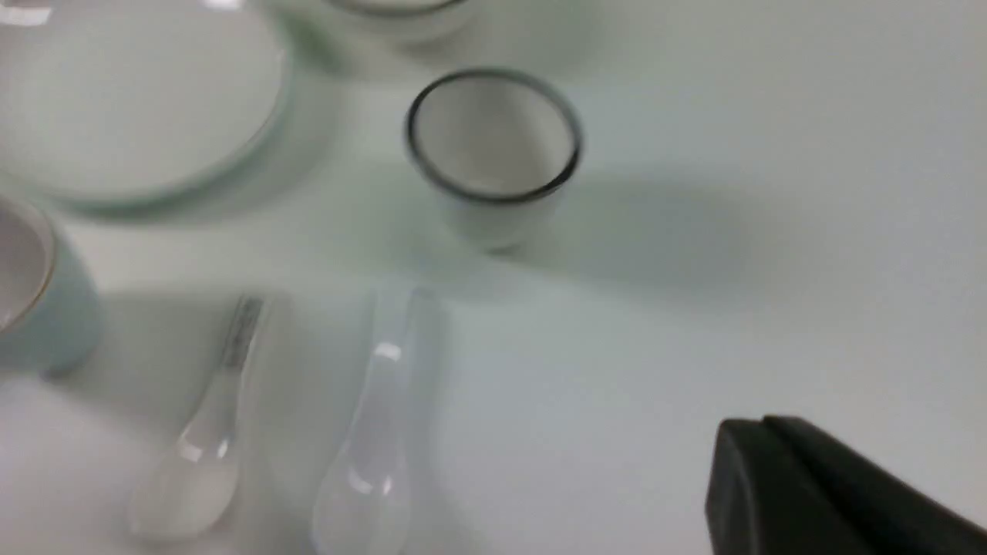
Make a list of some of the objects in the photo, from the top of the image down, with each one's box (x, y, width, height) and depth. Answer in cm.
1. white plate: [0, 0, 290, 206], 39.1 cm
2. light blue cup: [0, 197, 103, 179], 27.5 cm
3. white spoon: [312, 291, 105, 264], 30.8 cm
4. white spoon: [128, 296, 144, 245], 30.6 cm

